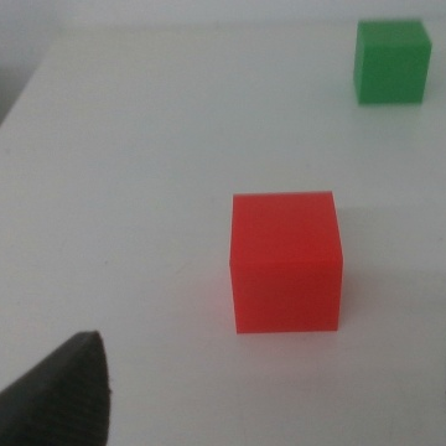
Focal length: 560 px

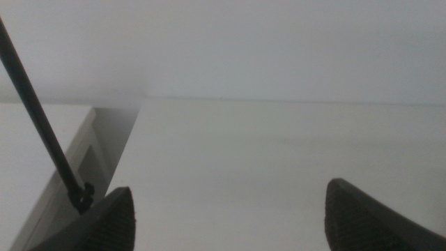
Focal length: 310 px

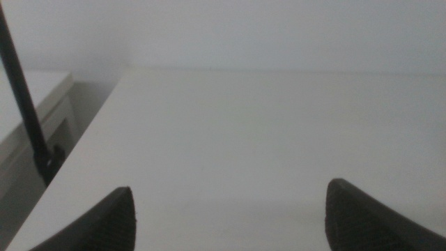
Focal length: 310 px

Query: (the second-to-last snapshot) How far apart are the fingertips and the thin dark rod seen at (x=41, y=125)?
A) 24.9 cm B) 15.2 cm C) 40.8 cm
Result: C) 40.8 cm
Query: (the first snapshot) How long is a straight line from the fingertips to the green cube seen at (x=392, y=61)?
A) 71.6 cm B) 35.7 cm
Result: B) 35.7 cm
